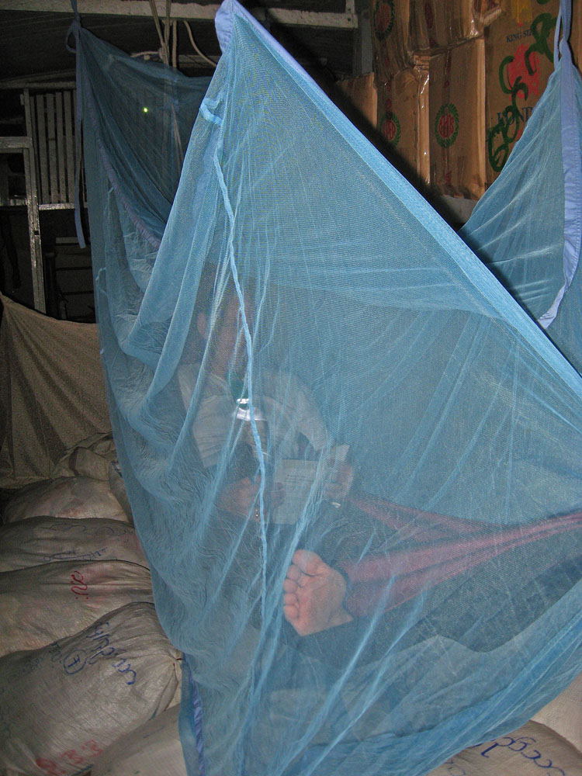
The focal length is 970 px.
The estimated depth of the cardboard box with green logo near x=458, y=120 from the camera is 3.64 meters.
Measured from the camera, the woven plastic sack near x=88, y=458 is 4.40 meters away.
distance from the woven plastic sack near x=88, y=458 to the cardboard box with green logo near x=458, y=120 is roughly 2.17 meters
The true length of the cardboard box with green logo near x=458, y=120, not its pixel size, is 0.57 meters.
